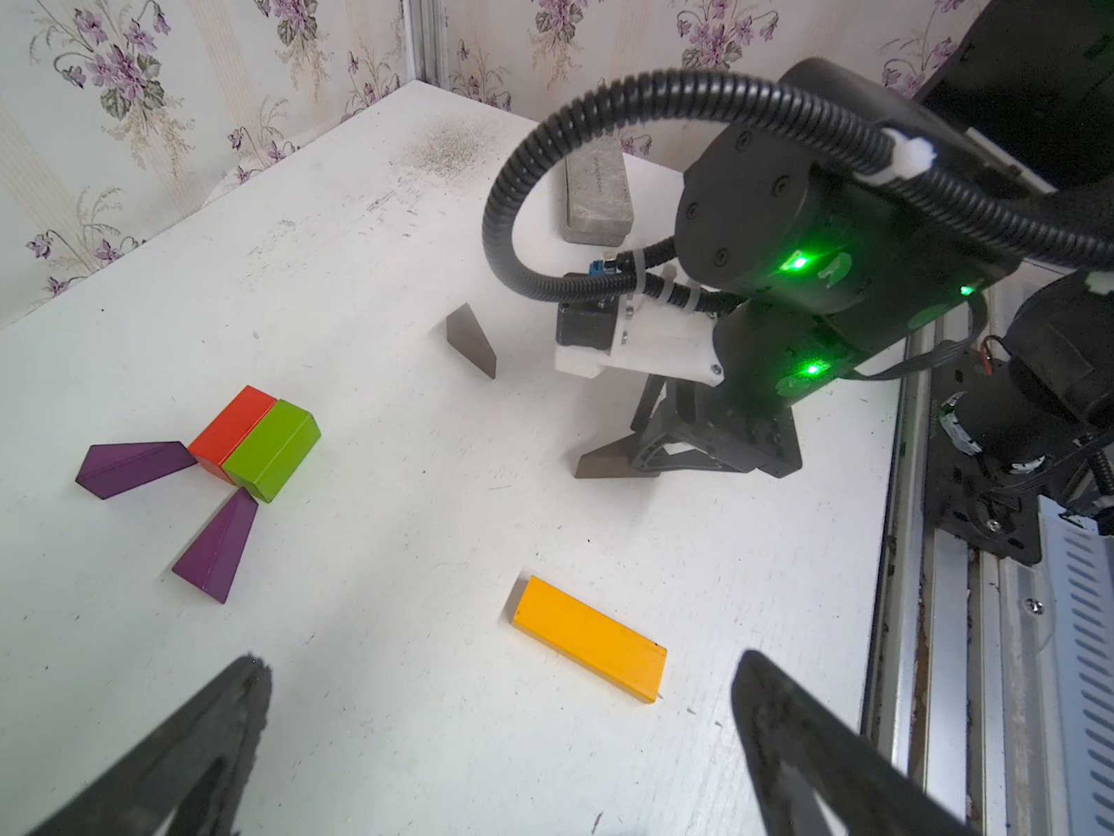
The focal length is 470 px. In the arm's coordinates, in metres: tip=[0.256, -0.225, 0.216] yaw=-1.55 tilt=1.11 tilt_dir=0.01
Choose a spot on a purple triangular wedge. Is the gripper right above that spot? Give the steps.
Purple triangular wedge: at (209, 564)
Where the gripper would land: (494, 746)
Offset right in the image ~ -0.172 m
Offset up in the image ~ 0.083 m
Image right, in the arm's axes = (cos(yaw), sin(yaw)) = (cos(-1.55), sin(-1.55)) = (0.021, -1.000)
Image up, in the arm's axes = (-sin(yaw), cos(yaw)) = (1.000, 0.021)
Move = offset right * image right + offset up * image up = -0.172 * (0.021, -1.000) + 0.083 * (1.000, 0.021) = (0.079, 0.174) m
Target = tip + move = (0.256, -0.225) + (0.079, 0.174) = (0.335, -0.051) m
Length of the move = sqrt(0.079**2 + 0.174**2) = 0.191 m
Lined up (within 0.02 m)? 0.191 >= 0.02, so no
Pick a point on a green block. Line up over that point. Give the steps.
Green block: at (269, 454)
Where the gripper would land: (494, 746)
Offset right in the image ~ -0.156 m
Offset up in the image ~ 0.153 m
Image right, in the arm's axes = (cos(yaw), sin(yaw)) = (cos(-1.55), sin(-1.55)) = (0.021, -1.000)
Image up, in the arm's axes = (-sin(yaw), cos(yaw)) = (1.000, 0.021)
Move = offset right * image right + offset up * image up = -0.156 * (0.021, -1.000) + 0.153 * (1.000, 0.021) = (0.150, 0.159) m
Target = tip + move = (0.256, -0.225) + (0.150, 0.159) = (0.406, -0.066) m
Length of the move = sqrt(0.150**2 + 0.159**2) = 0.219 m
Already lined up (within 0.02 m)? 0.219 >= 0.02, so no
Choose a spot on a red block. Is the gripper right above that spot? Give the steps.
Red block: at (250, 405)
Where the gripper would land: (494, 746)
Offset right in the image ~ -0.179 m
Offset up in the image ~ 0.192 m
Image right, in the arm's axes = (cos(yaw), sin(yaw)) = (cos(-1.55), sin(-1.55)) = (0.021, -1.000)
Image up, in the arm's axes = (-sin(yaw), cos(yaw)) = (1.000, 0.021)
Move = offset right * image right + offset up * image up = -0.179 * (0.021, -1.000) + 0.192 * (1.000, 0.021) = (0.188, 0.183) m
Target = tip + move = (0.256, -0.225) + (0.188, 0.183) = (0.444, -0.042) m
Length of the move = sqrt(0.188**2 + 0.183**2) = 0.262 m
Lined up (within 0.02 m)? 0.262 >= 0.02, so no
